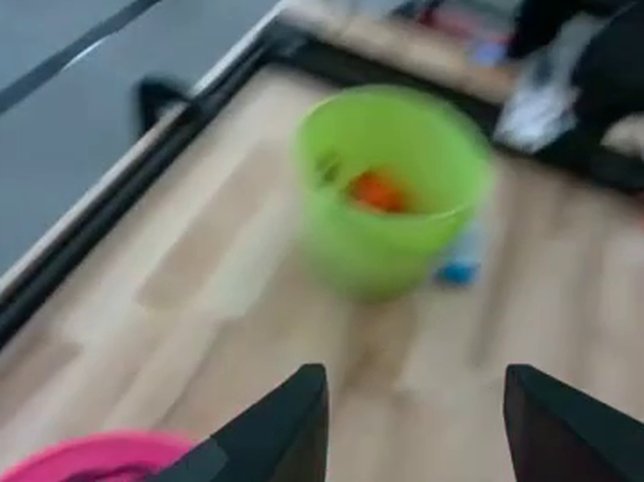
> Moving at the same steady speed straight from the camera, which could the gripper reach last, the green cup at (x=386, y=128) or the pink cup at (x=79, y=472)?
the green cup
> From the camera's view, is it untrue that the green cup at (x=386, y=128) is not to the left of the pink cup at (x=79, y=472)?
no
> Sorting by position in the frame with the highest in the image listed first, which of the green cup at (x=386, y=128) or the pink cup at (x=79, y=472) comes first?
the green cup
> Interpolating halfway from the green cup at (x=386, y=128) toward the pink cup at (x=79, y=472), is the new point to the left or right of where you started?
left
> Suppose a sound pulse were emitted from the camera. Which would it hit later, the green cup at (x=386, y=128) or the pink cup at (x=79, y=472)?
the green cup
